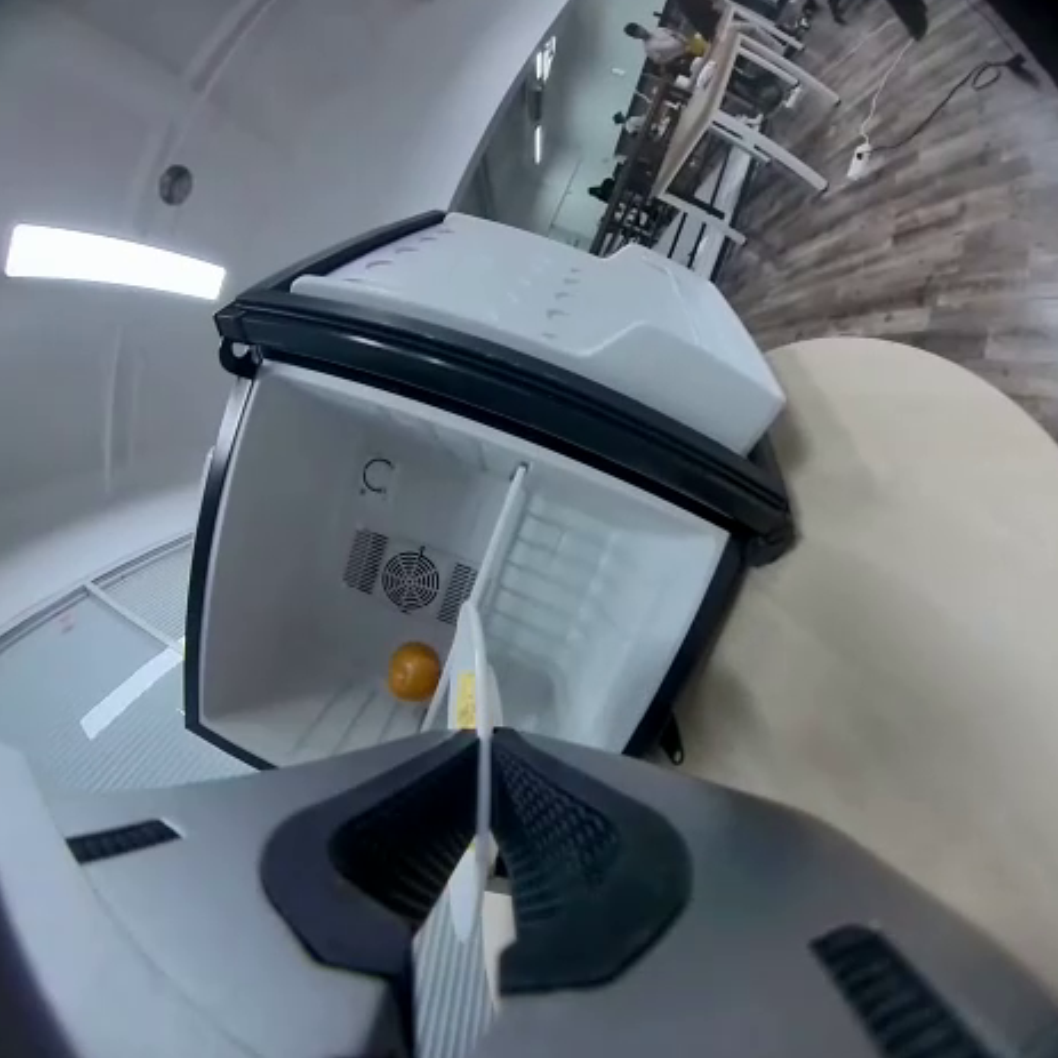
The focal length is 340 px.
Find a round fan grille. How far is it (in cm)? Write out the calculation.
Pixel: (410, 579)
Edges: (383, 589), (438, 571)
Size in the image = √((438 − 383)² + (589 − 571)²) = 58 px
Physical size ≈ 8.3 cm
Depth = focal length × physical size ÷ size in the image = 340 × 8.3 ÷ 58 = 48.7 cm
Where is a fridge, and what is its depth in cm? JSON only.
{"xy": [510, 423], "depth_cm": 23.5}
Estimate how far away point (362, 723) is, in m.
0.419
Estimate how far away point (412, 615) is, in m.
0.490
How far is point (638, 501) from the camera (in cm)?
24.9
